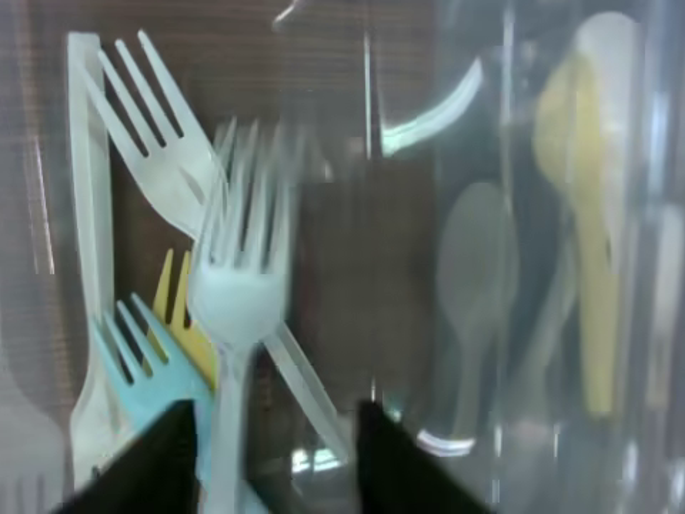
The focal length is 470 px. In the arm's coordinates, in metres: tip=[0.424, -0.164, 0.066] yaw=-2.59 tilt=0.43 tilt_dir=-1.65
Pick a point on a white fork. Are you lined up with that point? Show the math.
White fork: at (173, 166)
Going straight down, the gripper lands at: (231, 341)
Error right in the picture ≈ -0.017 m
Error up in the picture ≈ 0.056 m
Picture right, in the arm's axes = (cos(yaw), sin(yaw)) = (cos(-2.59), sin(-2.59)) = (-0.852, -0.524)
Picture up, in the arm's axes = (-sin(yaw), cos(yaw)) = (0.524, -0.852)
Move = error right · picture right + error up · picture up = -0.017 · (-0.852, -0.524) + 0.056 · (0.524, -0.852) = (0.044, -0.039) m
Goal = tip + move = (0.424, -0.164) + (0.044, -0.039) = (0.468, -0.203) m
Length of the move = √(0.044² + (-0.039)²) = 0.059 m
Lined up (within 0.02 m)? 0.059 ≥ 0.02, so no
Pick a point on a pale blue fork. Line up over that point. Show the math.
Pale blue fork: at (173, 384)
Going straight down, the gripper lands at: (231, 341)
Error right in the picture ≈ -0.019 m
Error up in the picture ≈ -0.014 m
Picture right, in the arm's axes = (cos(yaw), sin(yaw)) = (cos(-2.59), sin(-2.59)) = (-0.852, -0.524)
Picture up, in the arm's axes = (-sin(yaw), cos(yaw)) = (0.524, -0.852)
Move = error right · picture right + error up · picture up = -0.019 · (-0.852, -0.524) + (-0.014) · (0.524, -0.852) = (0.009, 0.022) m
Goal = tip + move = (0.424, -0.164) + (0.009, 0.022) = (0.433, -0.142) m
Length of the move = √(0.009² + 0.022²) = 0.024 m
Lined up before the move (within 0.02 m)? 0.024 ≥ 0.02, so no
